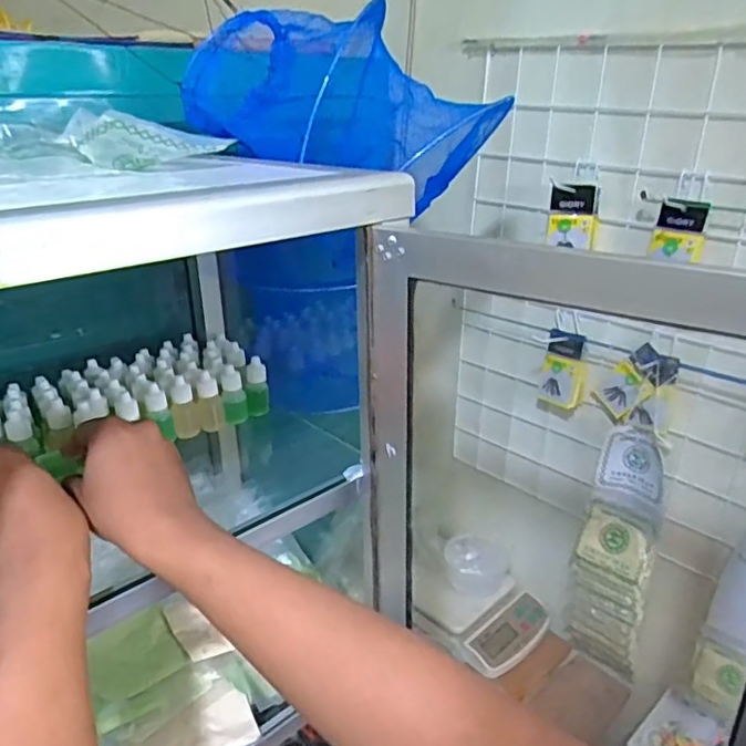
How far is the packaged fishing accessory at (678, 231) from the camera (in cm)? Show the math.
Endpoints: (683, 200), (672, 261)
Real size ≈ 6.7 cm
Apparent size = √((683 - 672)² + (261 - 200)²) = 62 px
Focal length ≈ 640 px
Depth = focal length · real size / apparent size = 640 · 6.7 / 62 = 69.2 cm
